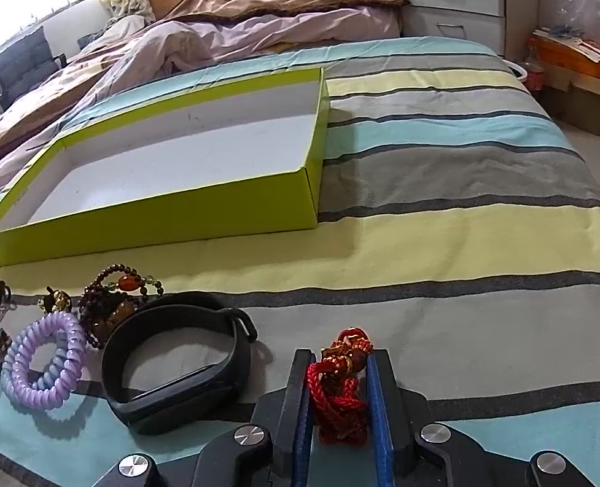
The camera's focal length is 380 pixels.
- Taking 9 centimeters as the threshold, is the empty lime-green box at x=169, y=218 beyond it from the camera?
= yep
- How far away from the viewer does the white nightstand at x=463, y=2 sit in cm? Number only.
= 93.7
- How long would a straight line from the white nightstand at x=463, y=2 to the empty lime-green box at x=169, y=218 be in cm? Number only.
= 120.8
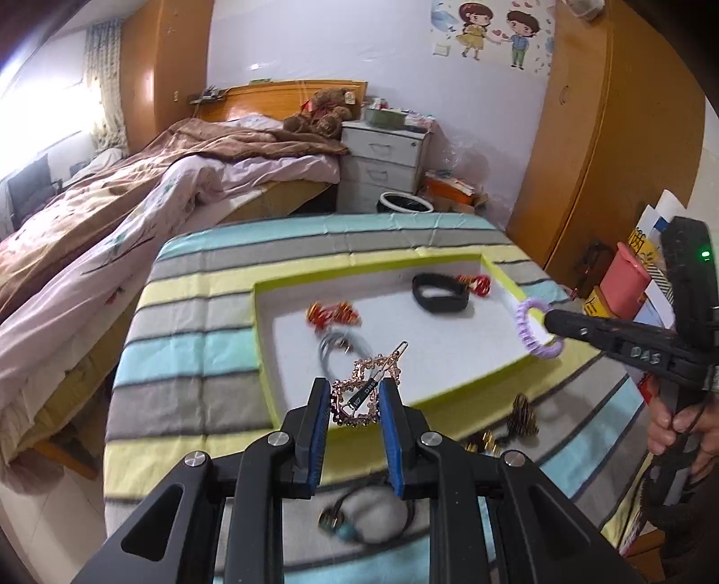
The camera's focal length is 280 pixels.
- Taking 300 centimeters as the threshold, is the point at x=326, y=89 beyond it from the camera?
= nope
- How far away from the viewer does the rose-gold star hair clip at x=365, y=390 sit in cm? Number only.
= 12.9
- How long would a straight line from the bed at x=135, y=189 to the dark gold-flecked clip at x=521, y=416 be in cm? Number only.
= 107.3
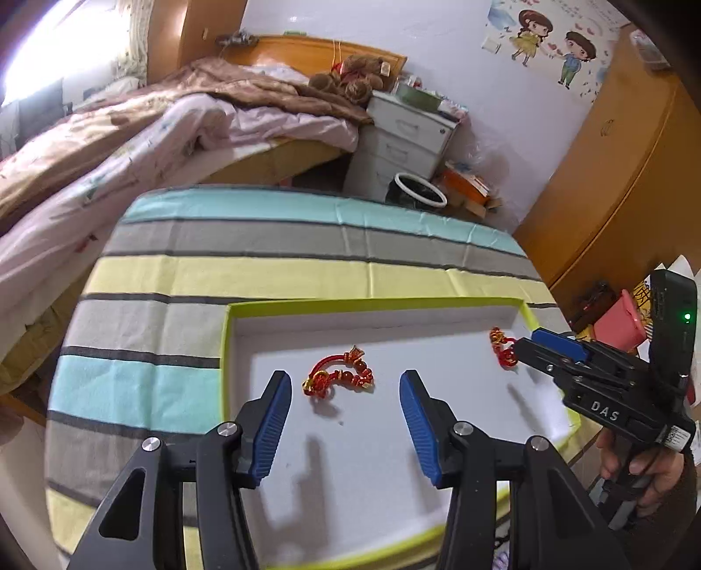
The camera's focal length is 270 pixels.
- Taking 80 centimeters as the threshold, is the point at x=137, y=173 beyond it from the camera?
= nope
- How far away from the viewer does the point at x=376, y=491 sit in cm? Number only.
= 13.4
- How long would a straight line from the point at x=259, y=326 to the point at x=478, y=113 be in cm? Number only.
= 162.8
